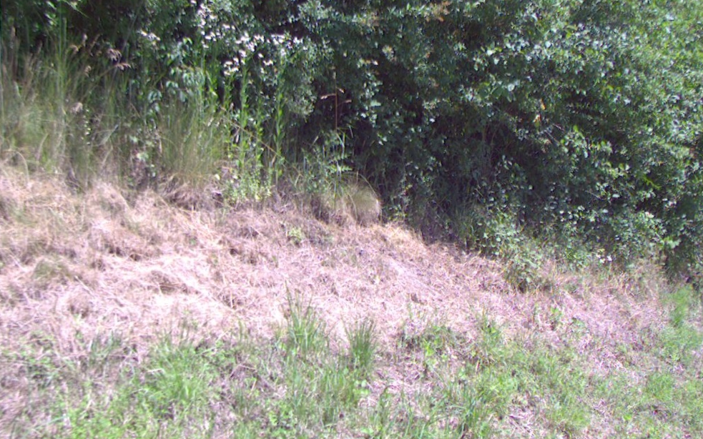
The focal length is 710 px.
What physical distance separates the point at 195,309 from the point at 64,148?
1.35 m

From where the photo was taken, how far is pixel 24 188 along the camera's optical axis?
11.4ft

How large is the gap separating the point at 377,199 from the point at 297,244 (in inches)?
48.6

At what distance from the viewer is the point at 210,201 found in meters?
4.63

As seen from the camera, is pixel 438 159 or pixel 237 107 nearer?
pixel 237 107

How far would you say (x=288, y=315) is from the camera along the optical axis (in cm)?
360

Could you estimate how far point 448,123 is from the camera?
23.6 feet

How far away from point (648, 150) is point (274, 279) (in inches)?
272

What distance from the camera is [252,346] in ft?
10.6

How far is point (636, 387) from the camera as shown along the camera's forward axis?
536 centimetres

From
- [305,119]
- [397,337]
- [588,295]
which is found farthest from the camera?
[588,295]

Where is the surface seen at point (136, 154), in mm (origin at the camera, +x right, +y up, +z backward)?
(-1372, 406, -4479)

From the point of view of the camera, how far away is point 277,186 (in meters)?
5.08

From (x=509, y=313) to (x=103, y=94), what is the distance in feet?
10.8

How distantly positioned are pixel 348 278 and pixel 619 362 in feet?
8.49

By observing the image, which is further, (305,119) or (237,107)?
(305,119)

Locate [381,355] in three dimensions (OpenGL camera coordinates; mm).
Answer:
(162, -716, -3852)

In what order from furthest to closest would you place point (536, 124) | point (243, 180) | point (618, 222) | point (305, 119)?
1. point (618, 222)
2. point (536, 124)
3. point (305, 119)
4. point (243, 180)

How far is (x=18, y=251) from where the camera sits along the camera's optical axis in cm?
311

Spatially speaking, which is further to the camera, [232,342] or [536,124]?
[536,124]

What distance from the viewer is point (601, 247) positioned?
8340 millimetres

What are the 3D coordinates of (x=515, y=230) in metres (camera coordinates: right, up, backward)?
(1.55, -0.11, -6.96)

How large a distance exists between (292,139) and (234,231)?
1673mm
